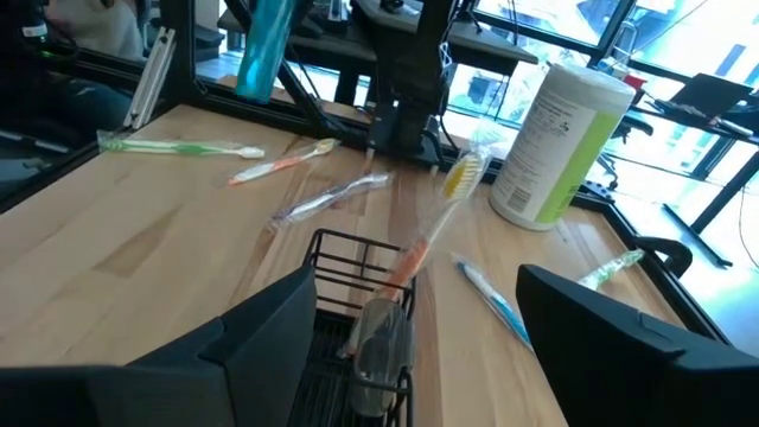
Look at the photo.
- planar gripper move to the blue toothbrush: 10.1 cm right; 17.1 cm down
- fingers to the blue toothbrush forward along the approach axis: 24.3 cm
